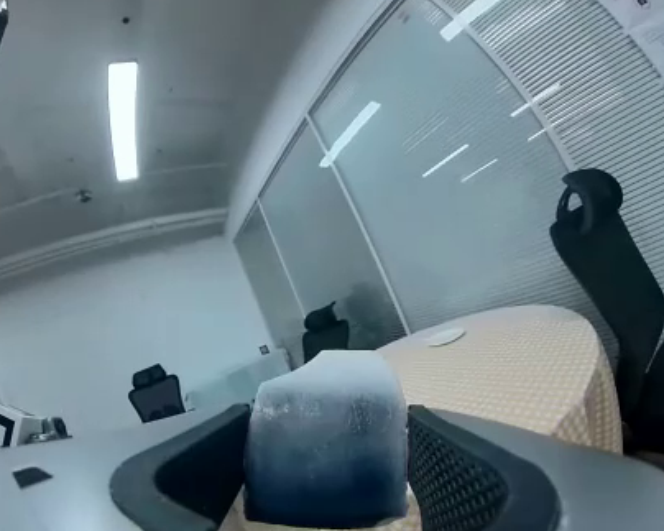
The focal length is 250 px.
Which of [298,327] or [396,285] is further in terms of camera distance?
[298,327]

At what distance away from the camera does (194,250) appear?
3047mm

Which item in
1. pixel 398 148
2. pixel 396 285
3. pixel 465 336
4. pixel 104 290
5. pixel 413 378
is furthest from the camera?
pixel 104 290

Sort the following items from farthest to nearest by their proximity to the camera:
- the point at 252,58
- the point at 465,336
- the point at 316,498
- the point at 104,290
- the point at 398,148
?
the point at 104,290 > the point at 252,58 > the point at 398,148 > the point at 465,336 > the point at 316,498

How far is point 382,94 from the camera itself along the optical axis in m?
1.236

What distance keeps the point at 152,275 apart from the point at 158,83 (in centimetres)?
215.8

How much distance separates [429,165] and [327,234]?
879 millimetres

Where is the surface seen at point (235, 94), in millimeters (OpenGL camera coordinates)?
(-1033, 1892, -2354)

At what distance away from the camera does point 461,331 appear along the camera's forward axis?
34.38 inches

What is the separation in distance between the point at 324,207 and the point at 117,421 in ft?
10.247

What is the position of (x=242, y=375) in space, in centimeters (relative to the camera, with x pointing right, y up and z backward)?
(-96.1, -117.3, -241.0)

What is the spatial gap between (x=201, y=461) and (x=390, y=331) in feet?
5.364

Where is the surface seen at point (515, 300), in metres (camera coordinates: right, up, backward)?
(0.833, -0.144, -0.978)

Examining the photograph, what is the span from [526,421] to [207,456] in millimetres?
469

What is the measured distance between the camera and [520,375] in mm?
430

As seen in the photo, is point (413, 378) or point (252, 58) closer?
point (413, 378)

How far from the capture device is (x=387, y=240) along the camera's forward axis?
4.777 ft

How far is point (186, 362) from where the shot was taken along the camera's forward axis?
251.5cm

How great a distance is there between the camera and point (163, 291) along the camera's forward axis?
267.5 centimetres

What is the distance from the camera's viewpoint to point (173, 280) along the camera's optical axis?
278.3 centimetres

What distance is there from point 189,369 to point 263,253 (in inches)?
63.88

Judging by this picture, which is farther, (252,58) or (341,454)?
(252,58)

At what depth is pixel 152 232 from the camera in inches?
99.59
